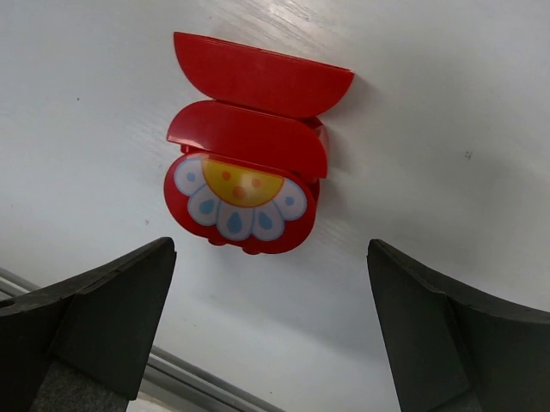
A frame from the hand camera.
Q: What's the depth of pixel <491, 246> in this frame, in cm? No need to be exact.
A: about 16 cm
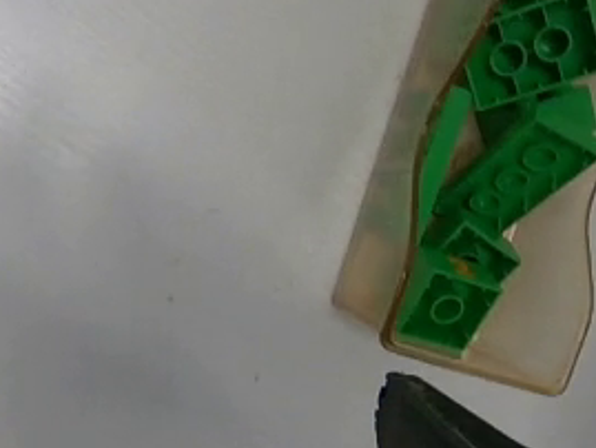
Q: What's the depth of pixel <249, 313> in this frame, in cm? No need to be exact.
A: about 37 cm
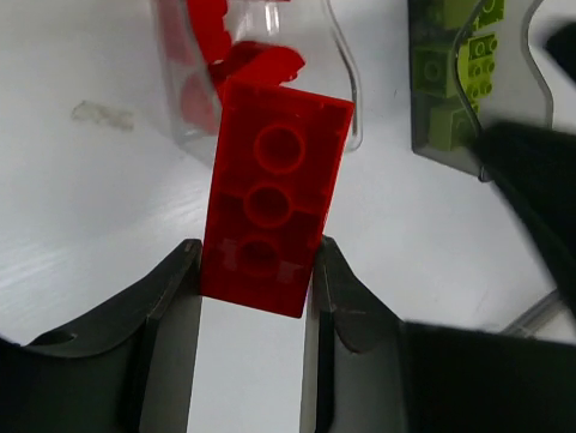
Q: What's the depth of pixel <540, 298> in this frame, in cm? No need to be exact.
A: about 62 cm
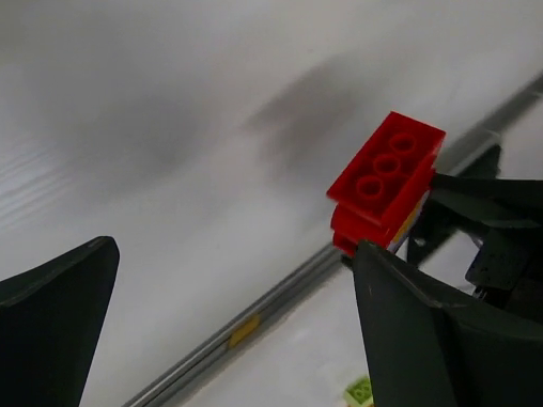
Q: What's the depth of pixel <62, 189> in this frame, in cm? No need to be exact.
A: about 23 cm
